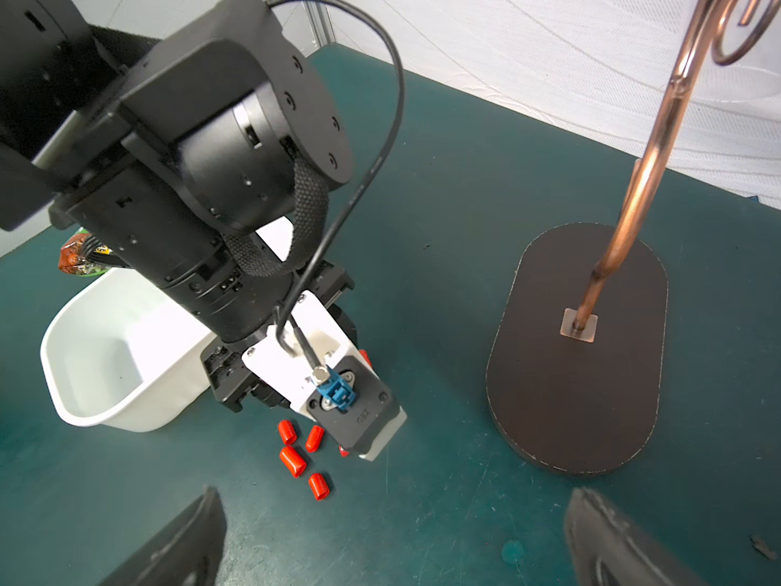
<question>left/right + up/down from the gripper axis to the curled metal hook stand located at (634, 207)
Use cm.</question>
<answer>Move the gripper 11.3 cm to the right and 5.4 cm up.</answer>
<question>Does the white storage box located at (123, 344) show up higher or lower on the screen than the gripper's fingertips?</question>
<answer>In the image, the white storage box located at (123, 344) appears higher than the gripper's fingertips.</answer>
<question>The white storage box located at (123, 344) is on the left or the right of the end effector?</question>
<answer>The white storage box located at (123, 344)? left.</answer>
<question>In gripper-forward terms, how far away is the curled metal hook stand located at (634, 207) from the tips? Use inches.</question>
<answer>That'd be 4.3 in.</answer>
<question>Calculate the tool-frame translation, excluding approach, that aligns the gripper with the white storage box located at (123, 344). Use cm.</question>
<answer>The in-plane displacement from the gripper axis to the white storage box located at (123, 344) amounts to 31.2 cm to the left and 12.9 cm down.</answer>
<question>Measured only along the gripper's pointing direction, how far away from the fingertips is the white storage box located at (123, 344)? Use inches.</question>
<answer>Still 11.5 in.</answer>
